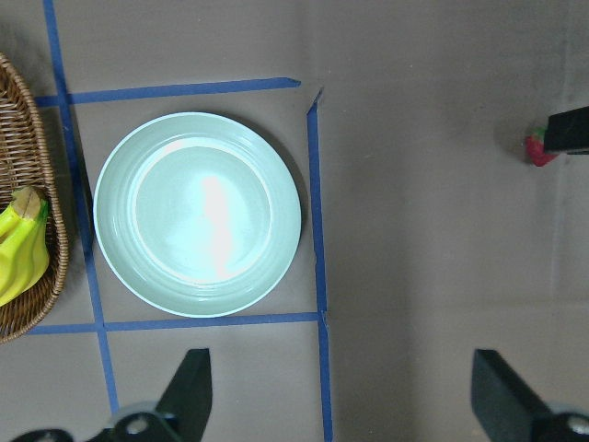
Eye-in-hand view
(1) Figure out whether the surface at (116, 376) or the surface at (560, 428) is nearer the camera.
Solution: the surface at (560, 428)
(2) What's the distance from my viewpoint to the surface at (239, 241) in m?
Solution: 0.427 m
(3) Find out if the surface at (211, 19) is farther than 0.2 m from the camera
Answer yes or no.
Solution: yes
